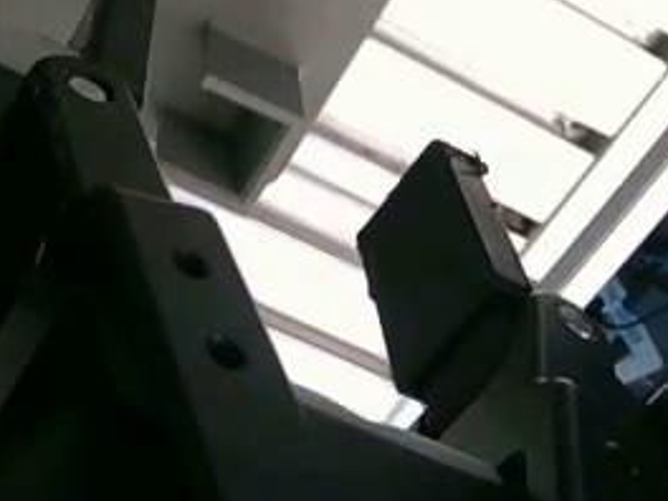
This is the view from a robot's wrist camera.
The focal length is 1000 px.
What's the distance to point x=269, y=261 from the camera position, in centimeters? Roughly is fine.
37 centimeters.

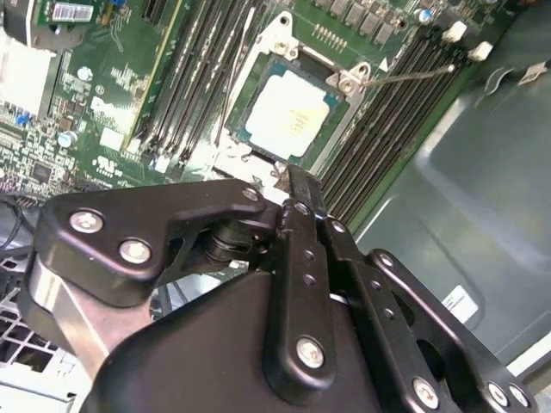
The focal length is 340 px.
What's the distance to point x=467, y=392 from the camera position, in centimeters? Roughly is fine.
8 centimeters.

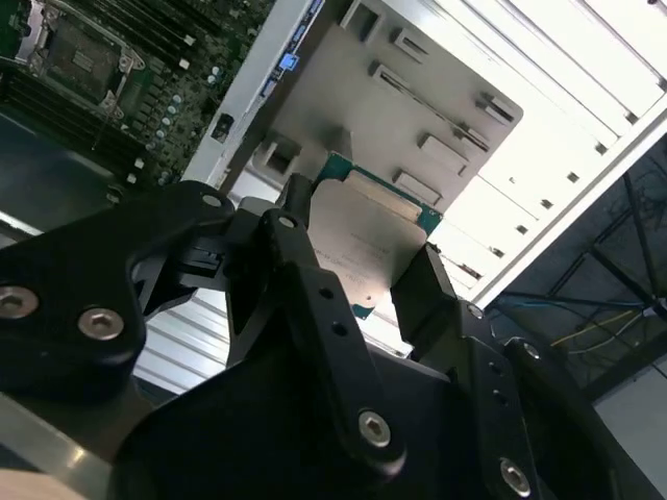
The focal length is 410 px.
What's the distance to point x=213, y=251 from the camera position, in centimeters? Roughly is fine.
10 centimeters.

